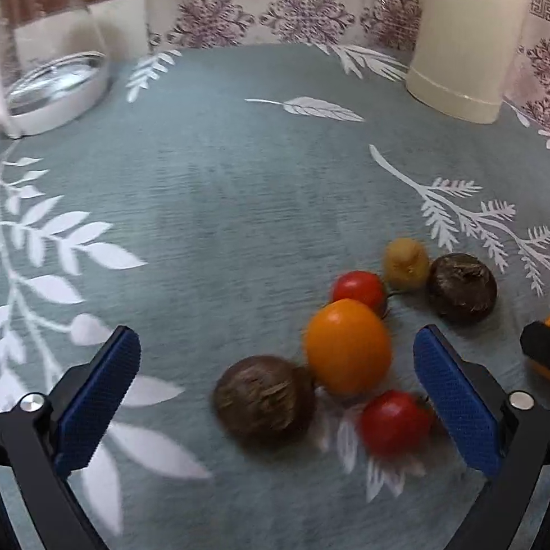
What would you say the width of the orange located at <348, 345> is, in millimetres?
34 mm.

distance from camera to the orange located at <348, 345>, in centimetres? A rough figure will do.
13 cm.

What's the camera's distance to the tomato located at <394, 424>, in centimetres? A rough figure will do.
11 cm.

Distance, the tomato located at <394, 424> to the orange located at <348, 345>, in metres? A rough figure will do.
0.04 m.

